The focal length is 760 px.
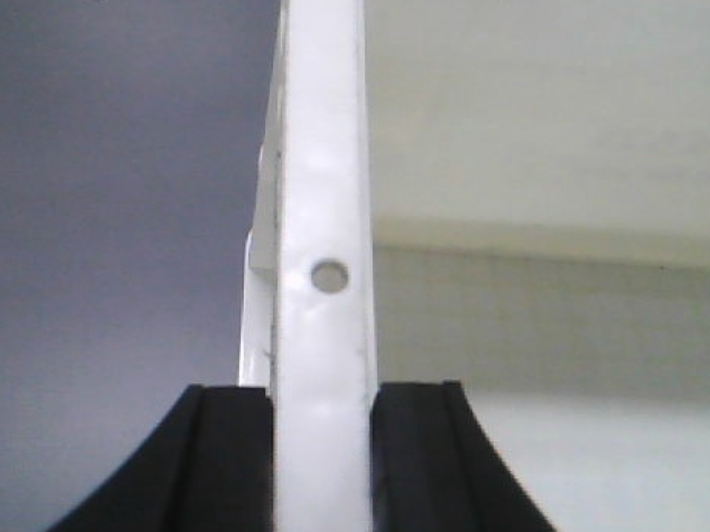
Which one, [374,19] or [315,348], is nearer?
[315,348]

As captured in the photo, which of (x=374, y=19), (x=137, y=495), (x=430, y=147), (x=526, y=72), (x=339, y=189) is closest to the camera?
(x=137, y=495)

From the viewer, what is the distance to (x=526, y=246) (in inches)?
45.04

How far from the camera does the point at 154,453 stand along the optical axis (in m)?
0.088

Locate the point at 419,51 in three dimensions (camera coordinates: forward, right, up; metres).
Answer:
(0.410, 0.035, 0.117)

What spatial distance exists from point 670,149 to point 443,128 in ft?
0.839

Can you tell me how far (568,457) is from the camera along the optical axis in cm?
89.9

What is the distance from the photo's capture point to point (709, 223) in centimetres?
108.7

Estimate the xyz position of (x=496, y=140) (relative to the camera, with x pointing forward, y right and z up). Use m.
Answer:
(0.683, 0.126, 0.113)

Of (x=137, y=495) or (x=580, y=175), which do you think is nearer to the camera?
(x=137, y=495)

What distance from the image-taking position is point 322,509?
92 mm

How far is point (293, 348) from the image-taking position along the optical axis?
0.102 meters

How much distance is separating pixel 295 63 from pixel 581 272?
113.0cm

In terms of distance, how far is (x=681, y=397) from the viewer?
42.29 inches

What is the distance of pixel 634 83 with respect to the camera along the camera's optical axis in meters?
0.510

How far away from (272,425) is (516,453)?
825mm
